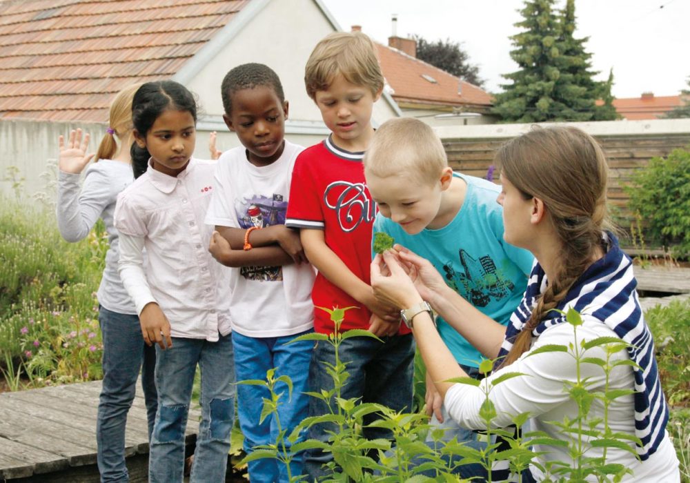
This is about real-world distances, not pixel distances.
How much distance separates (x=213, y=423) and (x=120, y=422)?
1.99 feet

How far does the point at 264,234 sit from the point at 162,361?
694 mm

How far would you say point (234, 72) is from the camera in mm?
3053

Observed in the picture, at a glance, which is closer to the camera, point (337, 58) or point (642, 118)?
point (337, 58)

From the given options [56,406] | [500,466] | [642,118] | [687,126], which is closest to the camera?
[500,466]

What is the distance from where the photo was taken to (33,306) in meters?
6.84

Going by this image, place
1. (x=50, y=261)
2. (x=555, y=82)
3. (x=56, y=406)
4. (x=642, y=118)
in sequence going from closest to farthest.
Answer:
(x=56, y=406), (x=50, y=261), (x=555, y=82), (x=642, y=118)

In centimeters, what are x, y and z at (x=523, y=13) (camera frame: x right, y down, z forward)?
(860, -1100, 3834)

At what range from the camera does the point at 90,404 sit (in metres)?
4.66

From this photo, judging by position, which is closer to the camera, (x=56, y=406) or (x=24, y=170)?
(x=56, y=406)

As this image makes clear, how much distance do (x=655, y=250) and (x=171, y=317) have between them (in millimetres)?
11234

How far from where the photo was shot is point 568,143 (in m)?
1.99

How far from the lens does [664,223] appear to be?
41.4ft

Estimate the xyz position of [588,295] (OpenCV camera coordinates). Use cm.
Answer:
(58, 13, 190)

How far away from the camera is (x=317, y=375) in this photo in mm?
2854

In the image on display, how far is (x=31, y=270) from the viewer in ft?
23.8

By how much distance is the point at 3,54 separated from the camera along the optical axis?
1280 centimetres

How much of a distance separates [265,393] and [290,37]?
1052cm

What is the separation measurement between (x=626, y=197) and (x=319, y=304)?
11.9 metres

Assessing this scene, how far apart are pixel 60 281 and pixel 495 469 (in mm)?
6219

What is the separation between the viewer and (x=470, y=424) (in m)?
2.05

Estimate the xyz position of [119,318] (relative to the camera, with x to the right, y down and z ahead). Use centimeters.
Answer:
(-100, 34, 352)

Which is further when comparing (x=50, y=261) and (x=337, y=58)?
(x=50, y=261)
